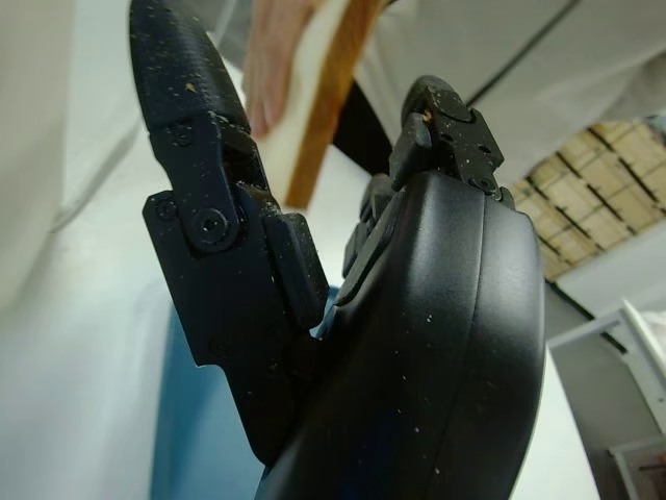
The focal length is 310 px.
### Let me know whether pixel (99, 217) is farther from the camera than 10 centimetres.
Yes

### Can you tell how far pixel (51, 55) is from the camera in cm? Leave out the unit.
10.6

### What's the depth of pixel (218, 386) in this frame in cm? Leave out the unit.
19.0

### depth from camera for pixel (230, 402)
I need it in cm. Leave out the unit.
18.9

### What is the depth separation between pixel (414, 401) and pixel (50, 149), the farther of the two in cm? Leave out the unit.
8.5

